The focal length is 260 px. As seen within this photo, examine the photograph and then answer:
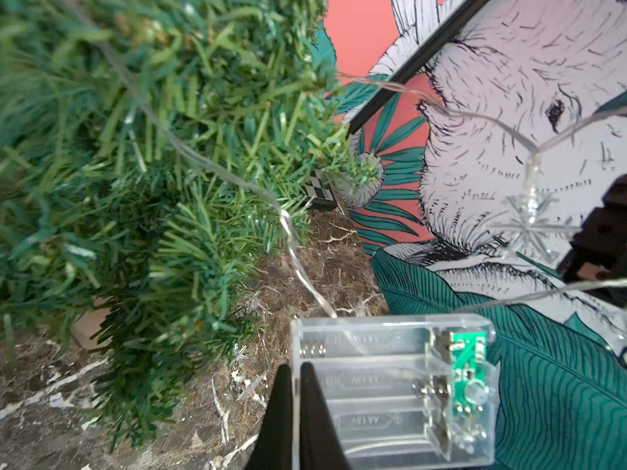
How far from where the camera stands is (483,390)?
3.85 inches

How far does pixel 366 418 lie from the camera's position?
9.6cm

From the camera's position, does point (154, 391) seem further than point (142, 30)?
Yes

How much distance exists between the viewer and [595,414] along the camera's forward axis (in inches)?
20.15

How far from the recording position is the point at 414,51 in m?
0.719

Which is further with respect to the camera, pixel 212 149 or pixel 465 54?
pixel 465 54

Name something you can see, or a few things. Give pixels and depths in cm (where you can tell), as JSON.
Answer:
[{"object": "tree", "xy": [88, 183]}, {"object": "box", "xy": [388, 391], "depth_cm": 9.7}, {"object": "string", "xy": [210, 163]}]

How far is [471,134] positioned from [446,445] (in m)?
0.702

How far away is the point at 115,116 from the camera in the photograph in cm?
7.9

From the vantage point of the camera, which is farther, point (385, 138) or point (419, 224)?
point (385, 138)

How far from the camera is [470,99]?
0.652 m

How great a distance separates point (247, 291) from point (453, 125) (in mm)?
620

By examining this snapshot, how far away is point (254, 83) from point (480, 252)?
2.207 ft

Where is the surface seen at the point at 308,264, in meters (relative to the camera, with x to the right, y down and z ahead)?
(-0.014, 0.059, 0.574)

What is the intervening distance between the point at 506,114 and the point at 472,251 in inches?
11.38

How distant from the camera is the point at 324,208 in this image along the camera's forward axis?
2.292 ft

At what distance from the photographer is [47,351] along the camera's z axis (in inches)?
9.78

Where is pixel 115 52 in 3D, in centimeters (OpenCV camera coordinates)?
(-5.5, -4.7, 6.8)
